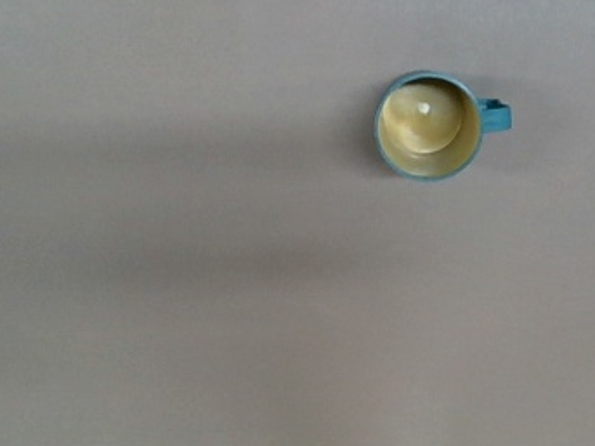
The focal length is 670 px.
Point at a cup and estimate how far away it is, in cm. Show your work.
Location: (431, 120)
Edges: (412, 178), (461, 82)
Size in the image = sqrt((461 - 412)^2 + (178 - 82)^2) = 108 px
True size: about 8.9 cm
Distance from the camera = focal length * true size / size in the image = 670 * 8.9 / 108 = 55.2 cm
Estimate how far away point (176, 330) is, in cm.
65.6
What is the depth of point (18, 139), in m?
0.60
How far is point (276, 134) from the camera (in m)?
0.60
